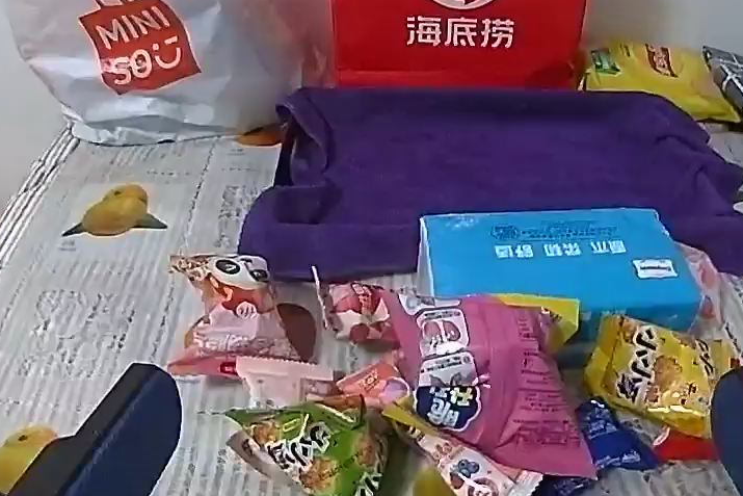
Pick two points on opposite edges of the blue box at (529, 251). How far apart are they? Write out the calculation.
Physical size ~ 16.2 cm
Edges: (420, 237), (692, 273)
Size in the image = sqrt((692 - 420)**2 + (273 - 237)**2) = 274 px
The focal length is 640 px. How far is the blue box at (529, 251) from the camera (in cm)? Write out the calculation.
Depth = focal length * physical size / size in the image = 640 * 16.2 / 274 = 37.8 cm
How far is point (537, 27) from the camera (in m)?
0.559
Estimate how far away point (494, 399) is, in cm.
28.1
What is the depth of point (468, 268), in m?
0.350
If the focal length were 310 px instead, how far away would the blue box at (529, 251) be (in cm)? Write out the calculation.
Depth = focal length * physical size / size in the image = 310 * 16.2 / 274 = 18.3 cm
